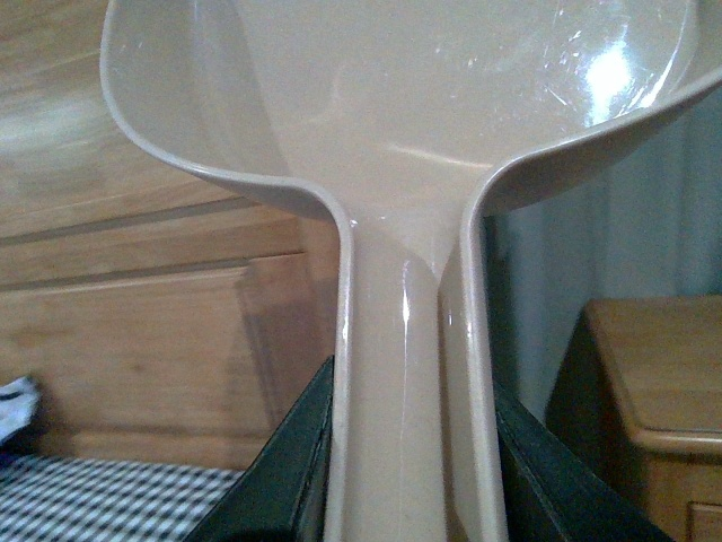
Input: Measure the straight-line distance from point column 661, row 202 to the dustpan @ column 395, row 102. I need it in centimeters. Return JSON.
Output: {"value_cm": 75}
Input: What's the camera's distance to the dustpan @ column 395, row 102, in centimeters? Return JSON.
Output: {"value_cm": 18}
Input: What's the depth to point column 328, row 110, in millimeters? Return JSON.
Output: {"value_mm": 190}
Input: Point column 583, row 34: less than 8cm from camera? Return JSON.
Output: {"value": false}
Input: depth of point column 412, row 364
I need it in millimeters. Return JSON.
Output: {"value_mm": 90}
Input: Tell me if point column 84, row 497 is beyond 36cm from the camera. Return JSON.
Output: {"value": true}
